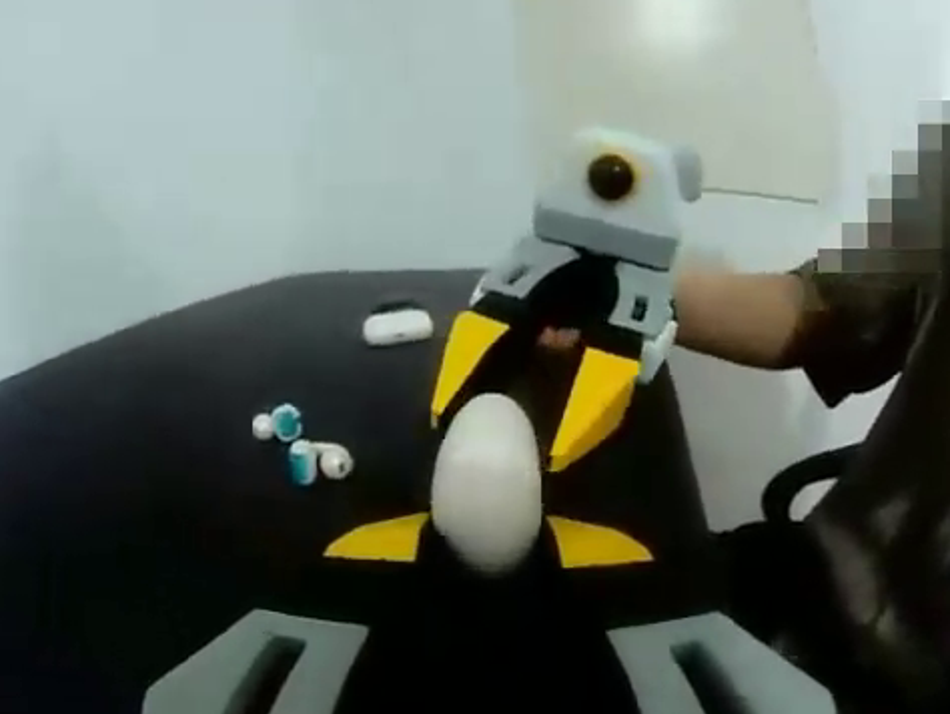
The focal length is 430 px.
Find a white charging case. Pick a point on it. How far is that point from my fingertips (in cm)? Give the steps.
Where the fingertips would meet: pixel (481, 484), depth ≈ 12.4 cm
White charging case: pixel (488, 486), depth ≈ 9.6 cm
Ahead = object depth − fingertip depth = 9.6 − 12.4 = -2.8 cm
Right of the fingertips ≈ 0.2 cm
Down from the fingertips ≈ -1.1 cm
Straight-line distance = √(ahead² + right² + down²) = √((-2.8)² + 0.2² + (-1.1)²) = 3.0 cm
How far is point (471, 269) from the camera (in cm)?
74.7
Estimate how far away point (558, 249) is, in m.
0.211
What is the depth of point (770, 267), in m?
0.646
